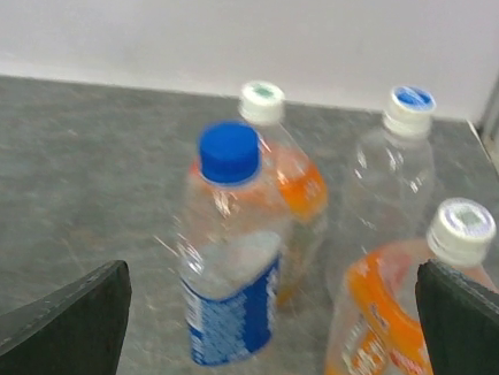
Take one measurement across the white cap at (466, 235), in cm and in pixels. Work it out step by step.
Actual size ≈ 2.9 cm
Edge pixels: (433, 220), (489, 246)
Apparent size = √((489 - 433)² + (246 - 220)²) = 62 px
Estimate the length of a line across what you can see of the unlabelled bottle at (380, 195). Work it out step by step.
Actual size ≈ 6.3 cm
Edge pixels: (343, 184), (426, 209)
Apparent size = √((426 - 343)² + (209 - 184)²) = 87 px
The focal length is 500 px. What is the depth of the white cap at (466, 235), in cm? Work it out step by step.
Distance = focal length × actual size / apparent size = 500 × 2.9 / 62 = 23.4 cm
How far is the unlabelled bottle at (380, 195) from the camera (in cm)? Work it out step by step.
Distance = focal length × actual size / apparent size = 500 × 6.3 / 87 = 36.2 cm
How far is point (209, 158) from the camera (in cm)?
23.2
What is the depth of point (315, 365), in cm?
41.2
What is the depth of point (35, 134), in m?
0.614
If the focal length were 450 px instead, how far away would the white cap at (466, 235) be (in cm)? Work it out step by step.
Distance = focal length × actual size / apparent size = 450 × 2.9 / 62 = 21.0 cm
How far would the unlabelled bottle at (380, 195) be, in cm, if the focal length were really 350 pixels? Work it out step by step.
Distance = focal length × actual size / apparent size = 350 × 6.3 / 87 = 25.3 cm
